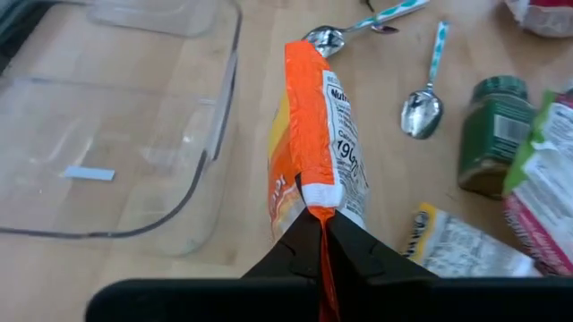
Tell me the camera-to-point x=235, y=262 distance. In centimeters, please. Close to 21.2 centimeters.
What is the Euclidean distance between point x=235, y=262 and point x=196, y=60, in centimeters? Just about 20.8 centimeters.
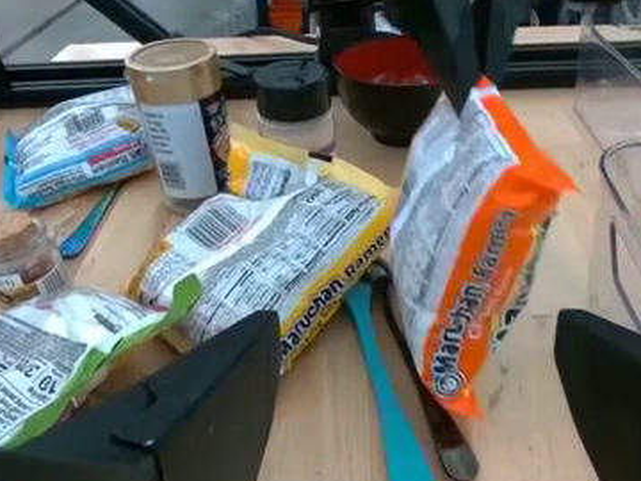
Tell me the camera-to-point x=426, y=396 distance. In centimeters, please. Close to 28.0 centimeters.
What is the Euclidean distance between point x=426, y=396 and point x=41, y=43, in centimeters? Just about 359.9 centimeters.
